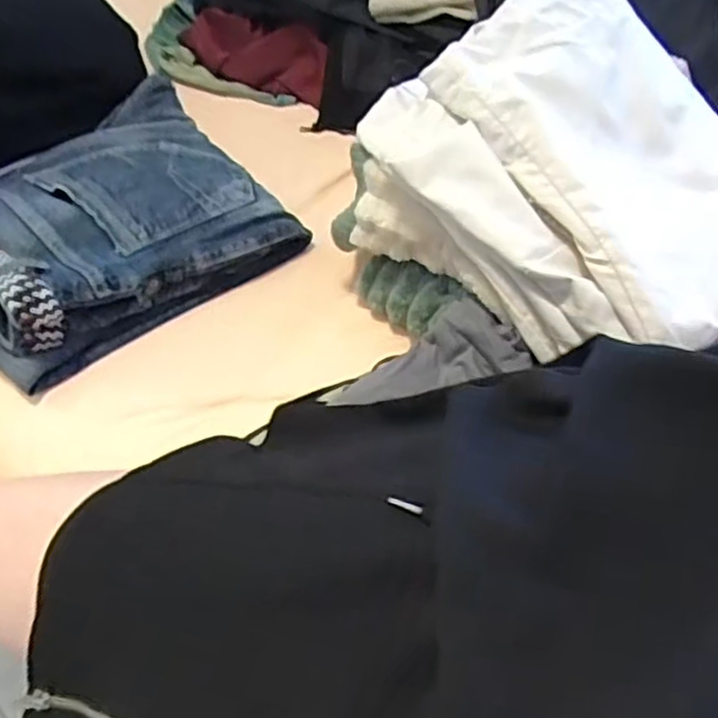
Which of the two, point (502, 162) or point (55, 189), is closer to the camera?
point (502, 162)

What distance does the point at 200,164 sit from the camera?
32.61 inches

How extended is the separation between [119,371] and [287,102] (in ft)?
1.507

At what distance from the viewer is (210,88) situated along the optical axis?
3.253 ft

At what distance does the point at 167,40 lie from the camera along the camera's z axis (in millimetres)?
1078

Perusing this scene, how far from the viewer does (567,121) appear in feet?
1.934

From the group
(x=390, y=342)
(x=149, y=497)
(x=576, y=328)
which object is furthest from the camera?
(x=390, y=342)

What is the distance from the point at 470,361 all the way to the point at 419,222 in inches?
5.01

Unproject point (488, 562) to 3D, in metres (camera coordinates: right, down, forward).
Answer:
(0.066, 0.102, 0.344)

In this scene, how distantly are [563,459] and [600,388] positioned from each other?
0.045 m

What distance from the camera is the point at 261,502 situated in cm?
42.9

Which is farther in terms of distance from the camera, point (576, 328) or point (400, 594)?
point (576, 328)

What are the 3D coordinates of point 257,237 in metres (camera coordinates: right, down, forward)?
(-0.099, -0.124, 0.761)

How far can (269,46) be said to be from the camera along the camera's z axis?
3.185 feet

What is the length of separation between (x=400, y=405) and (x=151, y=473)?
0.170 metres

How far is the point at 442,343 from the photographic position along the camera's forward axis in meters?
0.621

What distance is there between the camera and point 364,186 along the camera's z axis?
2.202 feet

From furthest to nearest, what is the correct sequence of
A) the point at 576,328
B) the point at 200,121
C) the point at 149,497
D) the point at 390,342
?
the point at 200,121 → the point at 390,342 → the point at 576,328 → the point at 149,497

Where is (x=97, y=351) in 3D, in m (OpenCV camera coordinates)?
(-0.244, -0.006, 0.739)

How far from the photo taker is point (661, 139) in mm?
609

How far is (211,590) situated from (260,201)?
48.9cm

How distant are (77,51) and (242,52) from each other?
0.202 m

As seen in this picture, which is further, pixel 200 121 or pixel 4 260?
pixel 200 121
